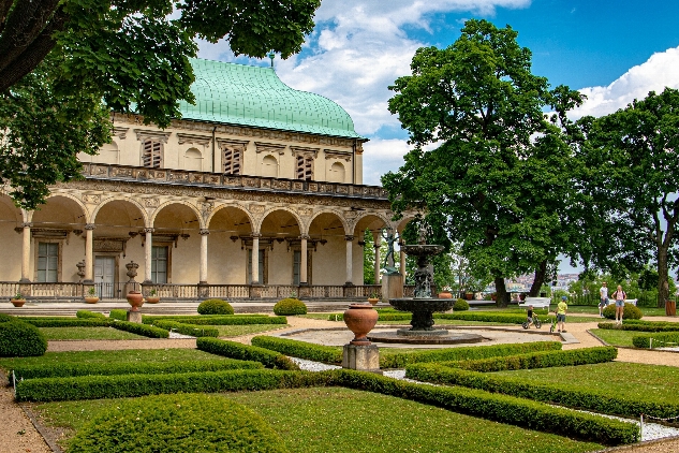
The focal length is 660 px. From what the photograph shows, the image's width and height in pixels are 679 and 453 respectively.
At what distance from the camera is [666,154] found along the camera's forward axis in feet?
123

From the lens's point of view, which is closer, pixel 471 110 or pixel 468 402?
pixel 468 402

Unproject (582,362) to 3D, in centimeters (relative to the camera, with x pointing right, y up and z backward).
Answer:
(533, -298, -1471)

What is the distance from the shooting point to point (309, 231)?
4364cm

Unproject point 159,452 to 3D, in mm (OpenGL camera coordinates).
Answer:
(-1328, -1663, -4753)

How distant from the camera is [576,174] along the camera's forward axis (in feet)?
113

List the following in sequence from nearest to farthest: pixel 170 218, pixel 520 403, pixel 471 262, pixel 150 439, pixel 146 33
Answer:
pixel 150 439 < pixel 520 403 < pixel 146 33 < pixel 471 262 < pixel 170 218

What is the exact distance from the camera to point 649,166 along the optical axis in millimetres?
37968

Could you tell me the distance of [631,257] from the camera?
39.5m

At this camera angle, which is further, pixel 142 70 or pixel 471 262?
pixel 471 262

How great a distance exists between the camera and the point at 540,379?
1213cm

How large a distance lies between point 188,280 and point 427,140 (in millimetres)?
16278

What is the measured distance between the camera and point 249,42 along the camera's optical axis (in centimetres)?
1163

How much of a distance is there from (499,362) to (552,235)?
22.0 metres

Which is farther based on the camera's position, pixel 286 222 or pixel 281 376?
pixel 286 222

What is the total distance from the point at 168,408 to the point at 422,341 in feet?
44.4

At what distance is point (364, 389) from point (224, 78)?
3659 centimetres

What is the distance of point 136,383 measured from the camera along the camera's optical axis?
1018cm

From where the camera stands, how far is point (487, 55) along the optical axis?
108ft

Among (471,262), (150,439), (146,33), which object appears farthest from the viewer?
(471,262)

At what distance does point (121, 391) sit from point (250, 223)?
101 ft

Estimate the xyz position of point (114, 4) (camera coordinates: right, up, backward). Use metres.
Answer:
(-4.41, 4.33, -12.59)

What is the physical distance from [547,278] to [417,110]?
13.2 metres
